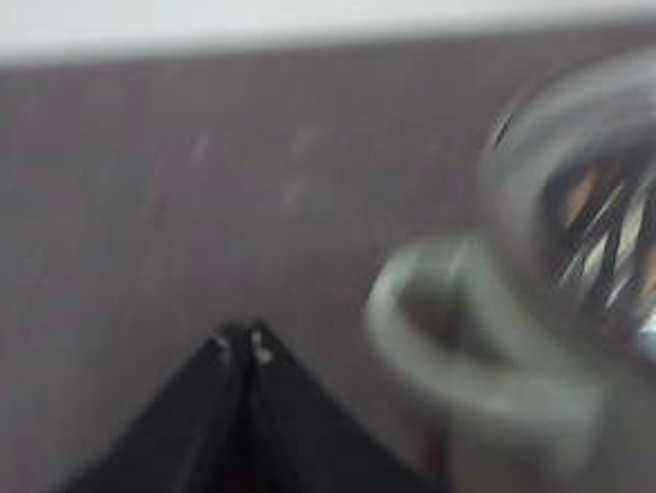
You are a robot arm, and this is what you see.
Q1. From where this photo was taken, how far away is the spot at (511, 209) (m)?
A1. 0.292 m.

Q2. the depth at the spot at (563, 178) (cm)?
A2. 34.2 cm.

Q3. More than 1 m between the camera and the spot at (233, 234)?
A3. No.

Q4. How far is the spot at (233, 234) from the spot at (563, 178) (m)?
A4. 0.244 m.

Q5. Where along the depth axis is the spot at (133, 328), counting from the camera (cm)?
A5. 47.4 cm.

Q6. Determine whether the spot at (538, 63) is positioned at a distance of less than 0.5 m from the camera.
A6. No.

